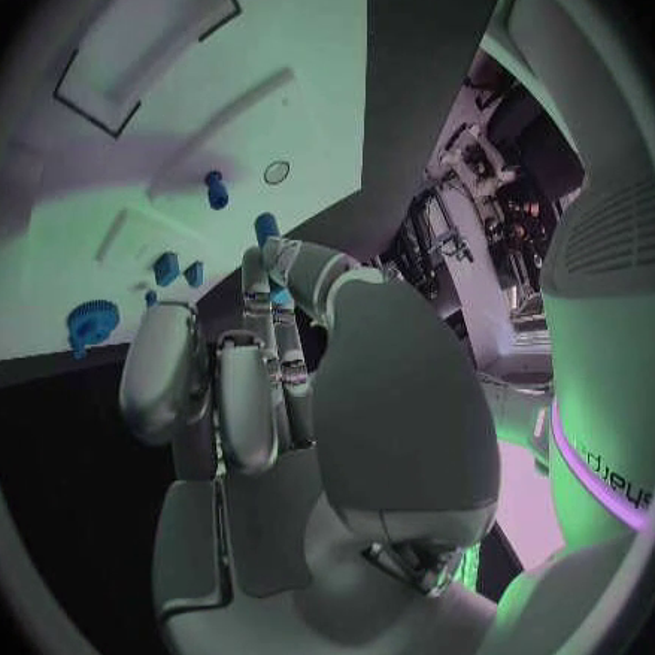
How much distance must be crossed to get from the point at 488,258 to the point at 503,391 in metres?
2.81

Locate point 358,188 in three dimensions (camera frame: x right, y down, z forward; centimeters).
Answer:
(4.1, -14.4, 23.5)

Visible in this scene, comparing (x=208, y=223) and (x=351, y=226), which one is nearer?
(x=208, y=223)

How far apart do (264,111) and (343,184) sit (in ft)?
0.44

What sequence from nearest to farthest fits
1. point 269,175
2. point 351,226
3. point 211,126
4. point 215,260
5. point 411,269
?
point 211,126 < point 269,175 < point 215,260 < point 351,226 < point 411,269

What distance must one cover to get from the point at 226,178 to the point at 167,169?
4.2cm

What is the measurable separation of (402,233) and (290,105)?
50.2 centimetres

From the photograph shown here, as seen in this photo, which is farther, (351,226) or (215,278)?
(351,226)

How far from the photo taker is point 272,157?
0.416ft

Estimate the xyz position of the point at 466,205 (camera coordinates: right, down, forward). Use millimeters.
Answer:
(1927, -1358, 2209)

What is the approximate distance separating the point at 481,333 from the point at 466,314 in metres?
0.34

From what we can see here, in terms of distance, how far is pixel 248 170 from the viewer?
0.12 meters

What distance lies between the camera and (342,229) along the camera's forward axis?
0.33 metres

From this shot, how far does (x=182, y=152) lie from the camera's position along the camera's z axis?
0.08 metres

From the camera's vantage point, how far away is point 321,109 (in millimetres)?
111

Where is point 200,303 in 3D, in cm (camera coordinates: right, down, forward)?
(-20.1, -3.0, 28.1)

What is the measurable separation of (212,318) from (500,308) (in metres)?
3.31

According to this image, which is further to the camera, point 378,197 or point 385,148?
point 378,197

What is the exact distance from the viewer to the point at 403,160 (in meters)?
0.22

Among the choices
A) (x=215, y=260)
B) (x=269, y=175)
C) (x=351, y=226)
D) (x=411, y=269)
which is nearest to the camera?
(x=269, y=175)

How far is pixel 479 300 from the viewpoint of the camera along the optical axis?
2348mm

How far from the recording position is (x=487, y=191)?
173.2 cm

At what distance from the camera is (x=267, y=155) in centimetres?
12.3
